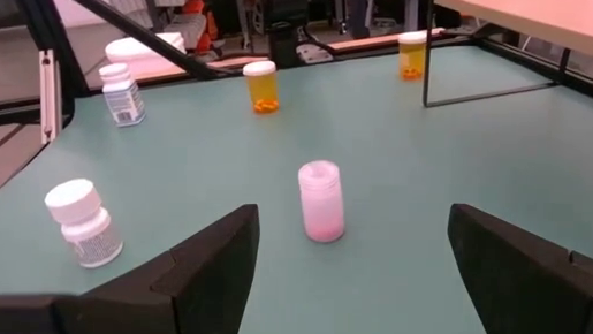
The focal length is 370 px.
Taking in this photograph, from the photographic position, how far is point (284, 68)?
2.254 ft

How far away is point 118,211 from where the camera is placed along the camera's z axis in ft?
1.25

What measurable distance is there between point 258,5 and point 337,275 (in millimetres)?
515

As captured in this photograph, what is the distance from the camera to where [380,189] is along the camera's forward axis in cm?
35.5

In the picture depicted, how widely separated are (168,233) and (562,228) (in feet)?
1.08

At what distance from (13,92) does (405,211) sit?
134.90 inches

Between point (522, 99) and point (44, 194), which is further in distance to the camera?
point (522, 99)

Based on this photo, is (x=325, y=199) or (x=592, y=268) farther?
(x=325, y=199)

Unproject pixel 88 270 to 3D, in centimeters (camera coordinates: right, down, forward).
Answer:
(-16.9, 8.4, 31.5)

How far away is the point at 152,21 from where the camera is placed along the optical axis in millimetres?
2372

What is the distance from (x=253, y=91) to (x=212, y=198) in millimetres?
203

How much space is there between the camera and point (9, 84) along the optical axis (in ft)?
9.92

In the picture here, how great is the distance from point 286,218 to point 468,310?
0.16 metres

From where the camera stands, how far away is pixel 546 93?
485mm

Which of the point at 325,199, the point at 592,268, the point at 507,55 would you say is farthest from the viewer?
the point at 507,55

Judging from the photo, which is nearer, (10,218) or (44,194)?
(10,218)

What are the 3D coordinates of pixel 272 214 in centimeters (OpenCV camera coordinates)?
(-2.1, 4.3, 34.5)

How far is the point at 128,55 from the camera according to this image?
1902mm

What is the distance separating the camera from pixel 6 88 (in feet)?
9.76

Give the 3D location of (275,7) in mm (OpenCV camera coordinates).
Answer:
(-32, -254, 586)

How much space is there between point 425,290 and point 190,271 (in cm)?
22.4

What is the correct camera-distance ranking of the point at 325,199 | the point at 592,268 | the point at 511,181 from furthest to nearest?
the point at 511,181 → the point at 325,199 → the point at 592,268

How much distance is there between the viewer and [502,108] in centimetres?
46.4
